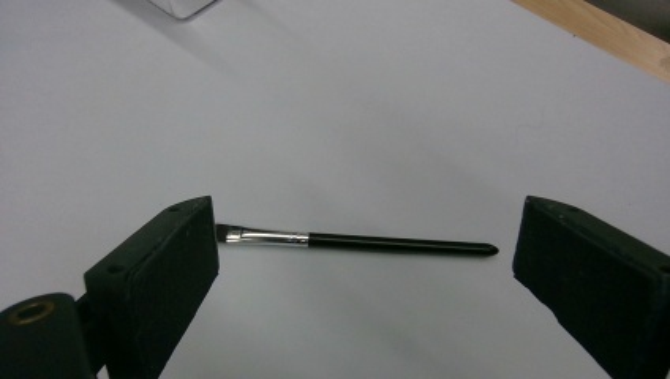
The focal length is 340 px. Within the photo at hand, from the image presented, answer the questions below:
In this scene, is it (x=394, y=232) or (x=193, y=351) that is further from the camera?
(x=394, y=232)

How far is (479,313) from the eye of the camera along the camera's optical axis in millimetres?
173

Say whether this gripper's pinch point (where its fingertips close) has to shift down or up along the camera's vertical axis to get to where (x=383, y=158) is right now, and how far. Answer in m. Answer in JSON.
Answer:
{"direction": "up", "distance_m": 0.025}

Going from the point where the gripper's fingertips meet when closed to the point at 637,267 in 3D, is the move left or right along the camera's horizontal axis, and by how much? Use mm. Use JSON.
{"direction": "right", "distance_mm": 48}

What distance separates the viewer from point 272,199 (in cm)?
18.6

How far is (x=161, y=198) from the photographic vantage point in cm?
17.9

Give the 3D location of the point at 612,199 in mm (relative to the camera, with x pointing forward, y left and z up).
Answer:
(213, -174, -7)

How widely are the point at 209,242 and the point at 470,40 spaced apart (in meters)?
0.255

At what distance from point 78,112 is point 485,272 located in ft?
0.801

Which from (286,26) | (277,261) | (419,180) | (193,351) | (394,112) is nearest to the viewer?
(193,351)

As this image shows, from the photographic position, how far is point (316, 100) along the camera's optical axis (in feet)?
0.719

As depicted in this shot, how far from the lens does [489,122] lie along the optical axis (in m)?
0.229

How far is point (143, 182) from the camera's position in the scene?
0.596ft

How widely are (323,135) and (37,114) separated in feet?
0.529

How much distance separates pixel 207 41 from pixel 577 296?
241 millimetres

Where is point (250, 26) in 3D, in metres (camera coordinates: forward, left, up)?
(0.241, 0.059, 0.115)

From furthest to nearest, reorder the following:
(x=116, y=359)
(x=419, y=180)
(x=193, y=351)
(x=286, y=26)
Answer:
(x=286, y=26) → (x=419, y=180) → (x=193, y=351) → (x=116, y=359)

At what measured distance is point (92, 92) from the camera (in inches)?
7.95

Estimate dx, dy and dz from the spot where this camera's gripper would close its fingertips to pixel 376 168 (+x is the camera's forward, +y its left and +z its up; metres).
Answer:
(0.090, -0.016, 0.019)

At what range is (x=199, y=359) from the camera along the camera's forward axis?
14.9 centimetres

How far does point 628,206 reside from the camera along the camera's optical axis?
0.698 feet

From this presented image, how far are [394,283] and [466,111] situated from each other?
12.9cm

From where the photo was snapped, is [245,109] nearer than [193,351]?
No

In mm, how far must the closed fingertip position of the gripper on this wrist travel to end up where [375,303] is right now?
76

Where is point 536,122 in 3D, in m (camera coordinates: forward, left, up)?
(0.234, -0.138, 0.045)

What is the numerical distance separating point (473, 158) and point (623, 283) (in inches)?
6.15

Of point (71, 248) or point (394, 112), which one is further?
point (394, 112)
